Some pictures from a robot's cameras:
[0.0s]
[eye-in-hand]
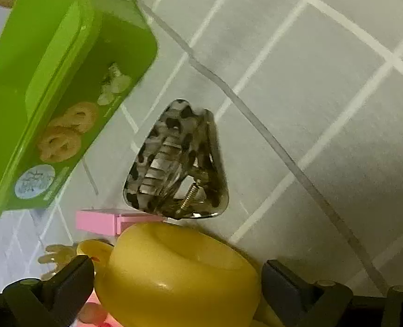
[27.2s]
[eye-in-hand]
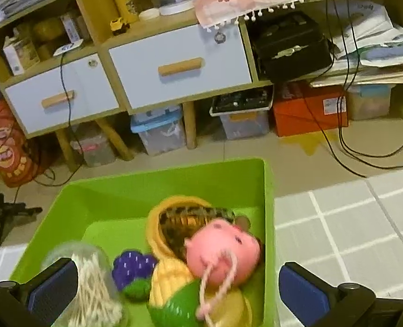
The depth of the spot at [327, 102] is 0.953 m.
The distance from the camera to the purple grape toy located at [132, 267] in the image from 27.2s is 0.301 m.
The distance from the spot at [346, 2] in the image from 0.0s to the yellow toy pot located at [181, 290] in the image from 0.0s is 0.150 m.
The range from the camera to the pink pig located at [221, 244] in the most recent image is 0.241 m.
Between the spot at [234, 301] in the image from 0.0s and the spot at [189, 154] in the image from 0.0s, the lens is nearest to the spot at [234, 301] in the image from 0.0s.
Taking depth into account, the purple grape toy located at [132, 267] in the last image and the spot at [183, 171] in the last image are 0.120 m apart.
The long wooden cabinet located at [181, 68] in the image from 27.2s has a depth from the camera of 0.922 m.
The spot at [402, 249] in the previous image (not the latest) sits 0.123 m from the camera.
